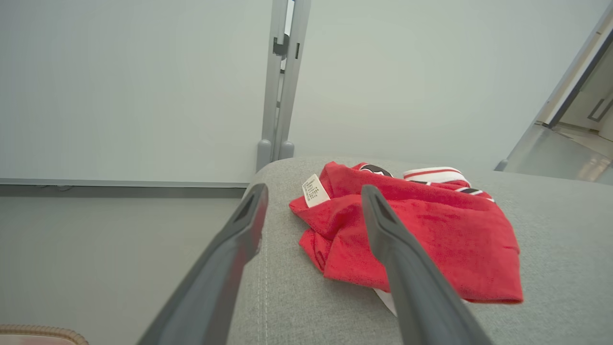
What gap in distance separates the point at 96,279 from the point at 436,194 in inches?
26.83

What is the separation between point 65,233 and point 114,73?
1.384ft

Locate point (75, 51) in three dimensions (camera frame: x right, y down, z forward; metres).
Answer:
(-0.488, -0.259, 0.468)

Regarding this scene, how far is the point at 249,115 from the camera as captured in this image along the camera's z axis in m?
0.63

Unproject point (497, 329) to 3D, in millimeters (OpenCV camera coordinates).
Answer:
(162, 132, 191)

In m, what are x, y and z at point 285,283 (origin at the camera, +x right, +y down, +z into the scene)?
(-0.020, 0.105, 0.223)

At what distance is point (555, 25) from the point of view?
650 millimetres

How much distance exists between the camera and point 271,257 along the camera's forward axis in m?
0.25

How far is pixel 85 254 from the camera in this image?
21.11 inches

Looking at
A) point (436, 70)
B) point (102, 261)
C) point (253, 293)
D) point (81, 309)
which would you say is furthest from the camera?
point (436, 70)

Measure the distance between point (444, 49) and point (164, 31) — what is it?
0.70 m

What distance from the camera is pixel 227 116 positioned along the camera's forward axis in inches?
24.45

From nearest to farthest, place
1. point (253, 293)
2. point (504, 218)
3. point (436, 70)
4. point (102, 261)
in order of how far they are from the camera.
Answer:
point (504, 218) < point (253, 293) < point (102, 261) < point (436, 70)

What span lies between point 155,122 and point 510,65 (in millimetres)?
1040

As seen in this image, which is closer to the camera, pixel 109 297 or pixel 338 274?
pixel 338 274

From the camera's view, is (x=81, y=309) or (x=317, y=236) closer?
(x=317, y=236)

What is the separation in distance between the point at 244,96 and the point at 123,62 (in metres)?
0.27

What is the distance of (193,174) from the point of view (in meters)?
0.69

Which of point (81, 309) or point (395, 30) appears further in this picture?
point (395, 30)

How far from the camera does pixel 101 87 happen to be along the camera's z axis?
20.38 inches

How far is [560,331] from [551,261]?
0.11 m

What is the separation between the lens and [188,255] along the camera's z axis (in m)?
0.59

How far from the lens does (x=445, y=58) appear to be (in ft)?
2.13
